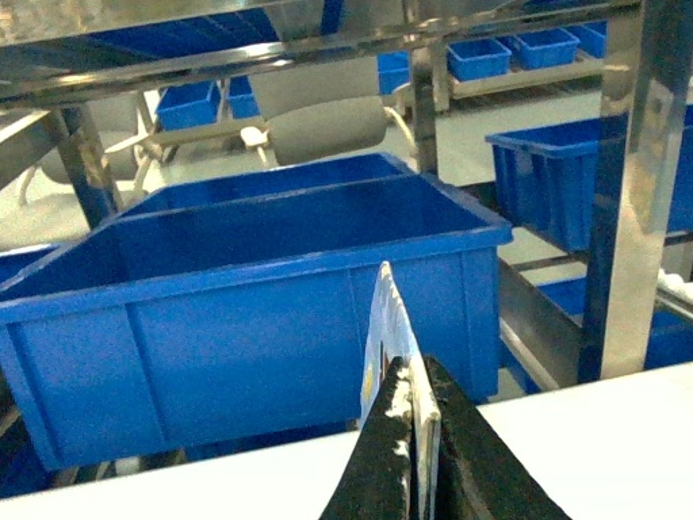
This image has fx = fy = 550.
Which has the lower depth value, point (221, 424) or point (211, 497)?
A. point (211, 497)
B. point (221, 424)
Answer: A
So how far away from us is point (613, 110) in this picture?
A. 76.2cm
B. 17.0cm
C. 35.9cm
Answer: C
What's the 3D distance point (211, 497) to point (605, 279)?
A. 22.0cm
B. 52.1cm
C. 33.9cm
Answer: C
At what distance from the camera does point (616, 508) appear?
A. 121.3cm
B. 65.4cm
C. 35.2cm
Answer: C
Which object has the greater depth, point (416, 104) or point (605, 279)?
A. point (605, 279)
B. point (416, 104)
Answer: B
